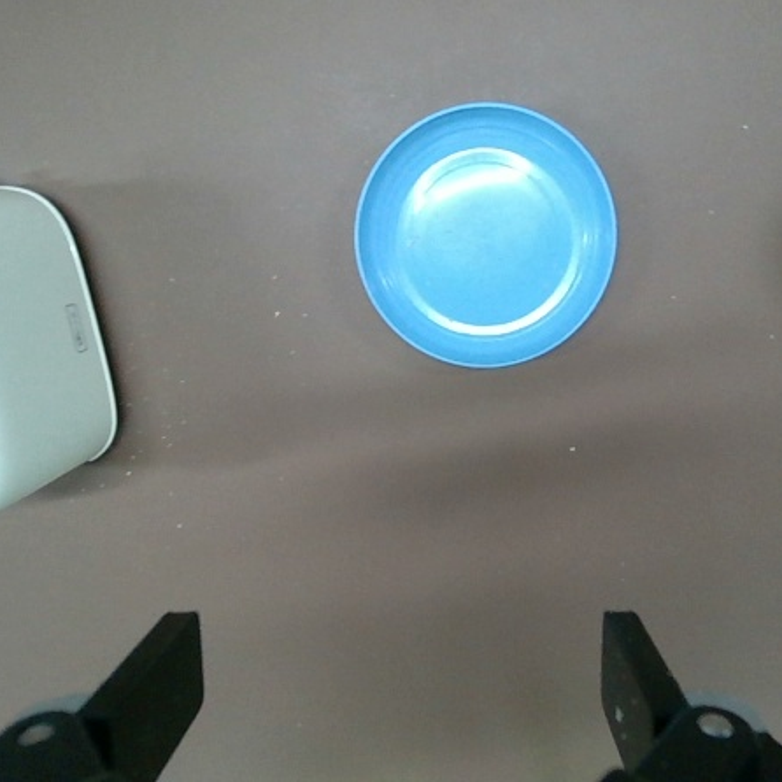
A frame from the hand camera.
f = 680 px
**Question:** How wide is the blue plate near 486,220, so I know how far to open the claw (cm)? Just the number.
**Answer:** 19.9

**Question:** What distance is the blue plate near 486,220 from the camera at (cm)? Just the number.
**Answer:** 53.2

